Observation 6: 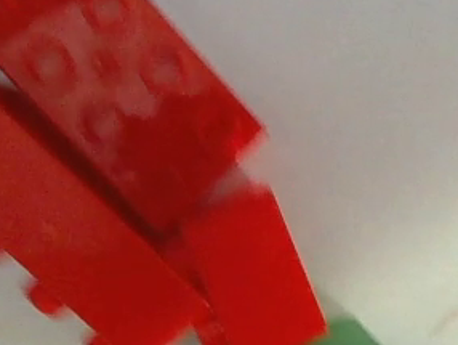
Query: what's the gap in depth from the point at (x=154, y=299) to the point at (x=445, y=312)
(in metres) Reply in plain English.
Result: It's 0.036 m farther away.
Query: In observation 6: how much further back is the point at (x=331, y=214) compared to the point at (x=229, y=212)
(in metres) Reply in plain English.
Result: 0.032 m more distance.
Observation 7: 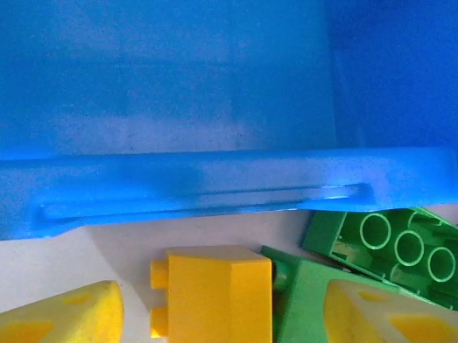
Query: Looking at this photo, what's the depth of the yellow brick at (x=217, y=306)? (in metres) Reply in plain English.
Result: 0.100 m from the camera.
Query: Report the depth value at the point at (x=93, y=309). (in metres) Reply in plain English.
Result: Its depth is about 0.075 m.
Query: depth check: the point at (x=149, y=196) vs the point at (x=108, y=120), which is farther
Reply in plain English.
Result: The farther one is the point at (x=108, y=120).
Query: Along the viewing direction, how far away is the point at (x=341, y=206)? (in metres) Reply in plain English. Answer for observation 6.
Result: It's 0.153 m away.
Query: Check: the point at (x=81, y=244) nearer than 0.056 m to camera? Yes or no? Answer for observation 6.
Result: no
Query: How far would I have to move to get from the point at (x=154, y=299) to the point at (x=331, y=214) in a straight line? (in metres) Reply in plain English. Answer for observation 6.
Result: About 0.053 m, straight-line.
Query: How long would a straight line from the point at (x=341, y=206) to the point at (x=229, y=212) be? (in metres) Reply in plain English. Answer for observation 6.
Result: Estimated: 0.043 m.
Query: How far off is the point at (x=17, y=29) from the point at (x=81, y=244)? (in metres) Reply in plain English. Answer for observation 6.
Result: 0.043 m
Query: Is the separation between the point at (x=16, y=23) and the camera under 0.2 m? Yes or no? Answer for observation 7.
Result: yes
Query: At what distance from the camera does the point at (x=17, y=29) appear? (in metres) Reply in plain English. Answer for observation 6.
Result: Maybe 0.126 m.
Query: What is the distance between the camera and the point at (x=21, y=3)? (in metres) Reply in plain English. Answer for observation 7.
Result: 0.112 m from the camera.
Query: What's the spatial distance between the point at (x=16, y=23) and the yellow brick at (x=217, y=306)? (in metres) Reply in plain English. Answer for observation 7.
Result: Around 0.112 m, point to point.
